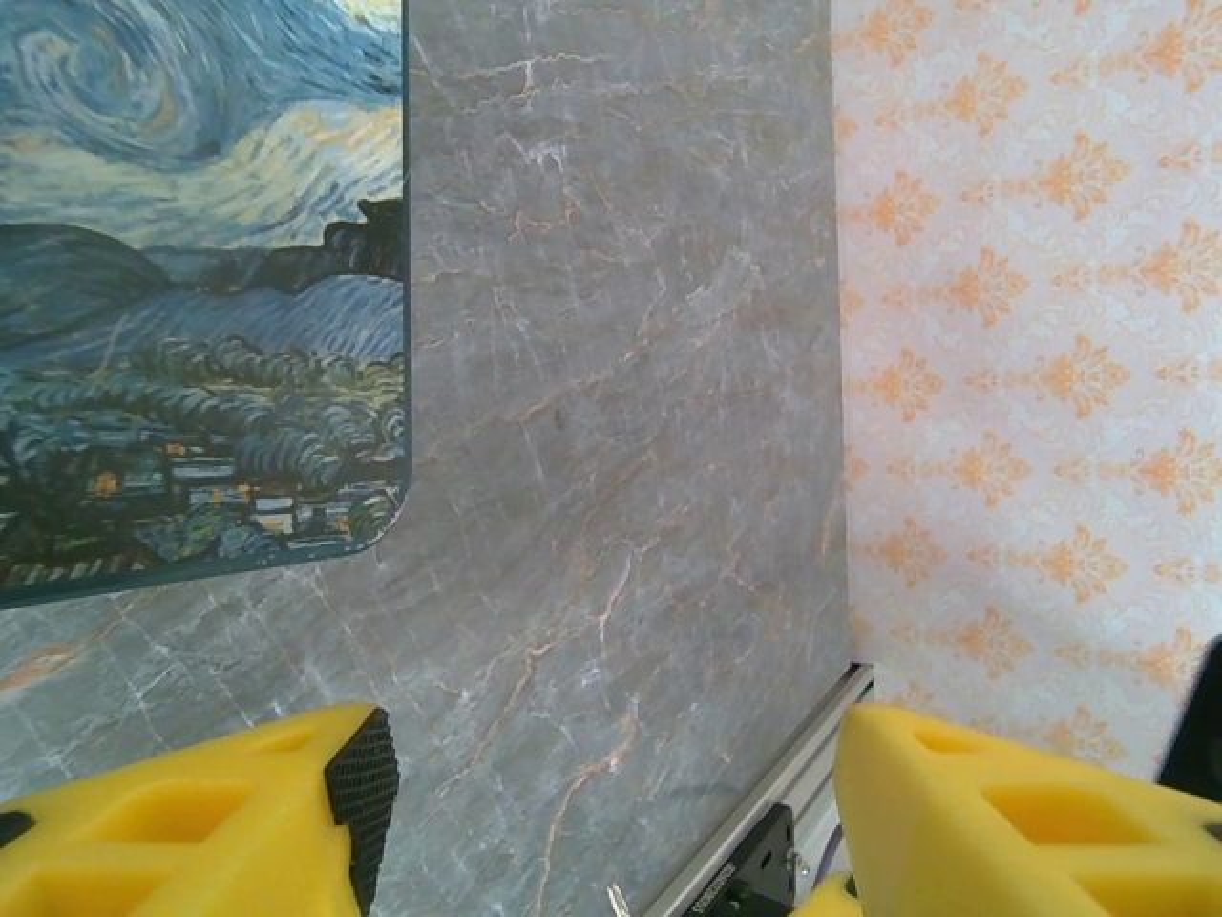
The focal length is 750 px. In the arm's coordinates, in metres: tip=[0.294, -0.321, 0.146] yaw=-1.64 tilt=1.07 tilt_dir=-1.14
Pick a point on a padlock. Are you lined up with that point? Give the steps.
Padlock: pixel (768, 862)
Where the gripper would land if lowered vertically: (115, 618)
Error right in the picture ~ 0.339 m
Error up in the picture ~ -0.209 m
Picture right, in the arm's axes = (cos(yaw), sin(yaw)) = (cos(-1.64), sin(-1.64)) = (-0.069, -0.998)
Picture up, in the arm's axes = (-sin(yaw), cos(yaw)) = (0.998, -0.069)
Move = error right * picture right + error up * picture up = 0.339 * (-0.069, -0.998) + (-0.209) * (0.998, -0.069) = (-0.232, -0.324) m
Goal = tip + move = (0.294, -0.321) + (-0.232, -0.324) = (0.062, -0.645) m
Distance to move = sqrt((-0.232)**2 + (-0.324)**2) = 0.398 m
Lined up (within 0.02 m)? 0.398 >= 0.02, so no
